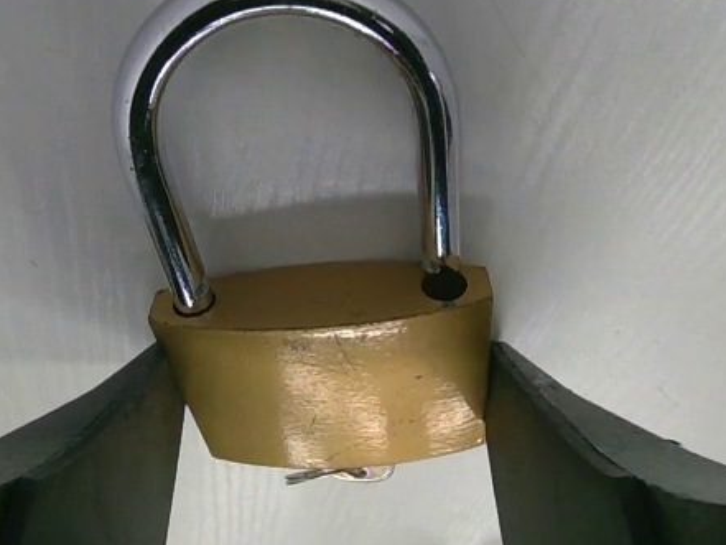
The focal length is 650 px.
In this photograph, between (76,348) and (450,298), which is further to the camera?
(76,348)

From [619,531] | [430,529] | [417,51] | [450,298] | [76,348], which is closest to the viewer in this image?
[619,531]

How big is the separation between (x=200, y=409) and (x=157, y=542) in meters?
0.028

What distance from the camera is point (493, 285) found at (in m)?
0.134

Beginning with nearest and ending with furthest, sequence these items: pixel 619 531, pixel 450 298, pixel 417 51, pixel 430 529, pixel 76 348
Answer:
pixel 619 531 → pixel 417 51 → pixel 450 298 → pixel 76 348 → pixel 430 529

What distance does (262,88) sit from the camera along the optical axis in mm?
102

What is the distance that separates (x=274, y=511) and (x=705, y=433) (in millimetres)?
127

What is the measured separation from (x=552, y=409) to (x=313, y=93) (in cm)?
6.2

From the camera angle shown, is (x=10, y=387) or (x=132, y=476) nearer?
(x=132, y=476)

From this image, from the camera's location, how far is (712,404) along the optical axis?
0.541 ft

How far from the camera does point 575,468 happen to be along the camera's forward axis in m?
0.087

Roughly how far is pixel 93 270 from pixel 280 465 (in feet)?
0.185

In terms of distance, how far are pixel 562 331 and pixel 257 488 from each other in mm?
103

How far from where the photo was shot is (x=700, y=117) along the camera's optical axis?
108mm

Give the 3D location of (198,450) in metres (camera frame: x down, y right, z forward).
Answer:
(0.049, -0.046, 0.176)

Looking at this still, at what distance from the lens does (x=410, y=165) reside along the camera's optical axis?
11.3 centimetres

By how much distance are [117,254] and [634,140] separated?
9.7 centimetres

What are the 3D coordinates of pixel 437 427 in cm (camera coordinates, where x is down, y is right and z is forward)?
(3.2, 1.5, 13.5)

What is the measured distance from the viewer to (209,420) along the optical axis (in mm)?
134

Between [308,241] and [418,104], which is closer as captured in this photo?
[418,104]

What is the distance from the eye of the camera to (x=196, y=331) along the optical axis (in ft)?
0.399

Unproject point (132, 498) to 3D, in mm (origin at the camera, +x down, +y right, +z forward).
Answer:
(36, -37, 101)

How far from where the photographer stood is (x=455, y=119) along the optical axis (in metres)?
0.102
